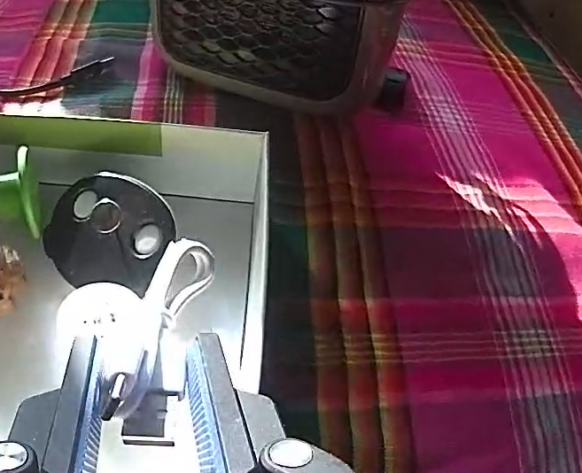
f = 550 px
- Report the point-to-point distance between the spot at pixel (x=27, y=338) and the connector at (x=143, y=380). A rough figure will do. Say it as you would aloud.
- Seven centimetres
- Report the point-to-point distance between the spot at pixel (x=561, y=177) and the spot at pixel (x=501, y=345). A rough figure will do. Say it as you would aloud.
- Twelve centimetres
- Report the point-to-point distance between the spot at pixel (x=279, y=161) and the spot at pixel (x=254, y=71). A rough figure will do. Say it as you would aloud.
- Four centimetres
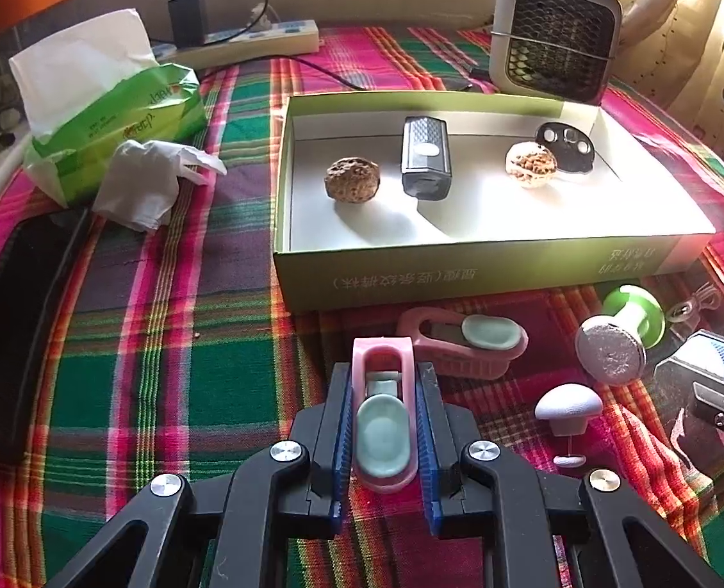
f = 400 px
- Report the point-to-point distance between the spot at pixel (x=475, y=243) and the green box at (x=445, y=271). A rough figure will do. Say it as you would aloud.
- Two centimetres
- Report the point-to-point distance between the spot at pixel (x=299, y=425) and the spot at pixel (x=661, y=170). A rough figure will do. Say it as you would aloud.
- Twenty-six centimetres
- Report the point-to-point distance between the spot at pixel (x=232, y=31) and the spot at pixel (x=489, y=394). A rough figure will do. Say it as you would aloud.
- Forty-eight centimetres
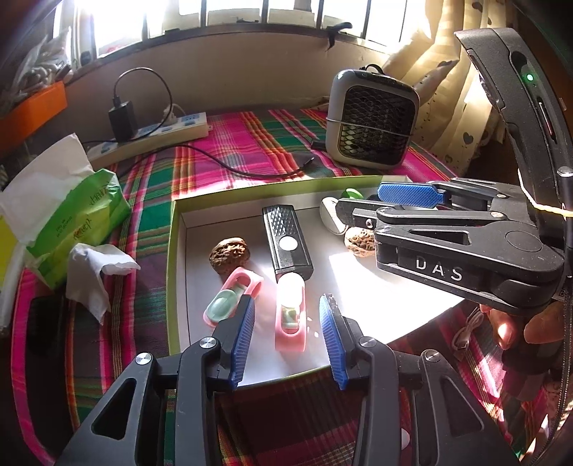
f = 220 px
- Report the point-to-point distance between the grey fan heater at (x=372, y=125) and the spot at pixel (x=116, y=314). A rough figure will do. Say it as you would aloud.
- Thirty-three centimetres
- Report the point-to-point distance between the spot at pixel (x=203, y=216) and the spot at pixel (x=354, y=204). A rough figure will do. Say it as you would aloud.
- Thirteen centimetres
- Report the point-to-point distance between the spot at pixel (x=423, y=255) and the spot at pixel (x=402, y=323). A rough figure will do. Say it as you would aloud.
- Ten centimetres
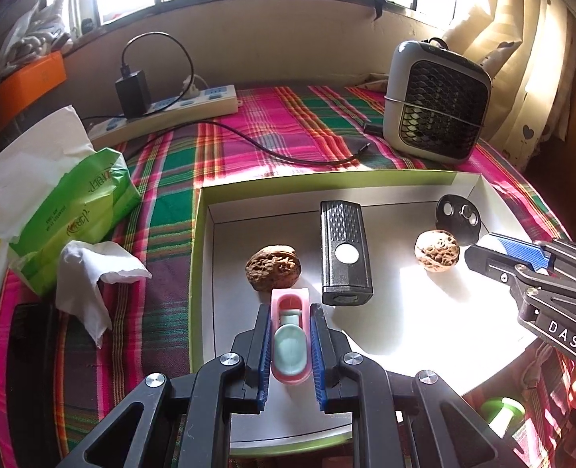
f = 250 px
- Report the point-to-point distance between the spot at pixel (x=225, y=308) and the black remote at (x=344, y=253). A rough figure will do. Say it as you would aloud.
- Seven centimetres
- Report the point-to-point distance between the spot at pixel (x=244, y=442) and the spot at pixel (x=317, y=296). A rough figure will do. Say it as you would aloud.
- Nine centimetres
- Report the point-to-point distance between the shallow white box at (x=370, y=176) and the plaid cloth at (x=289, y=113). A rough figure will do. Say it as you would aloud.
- Twenty centimetres
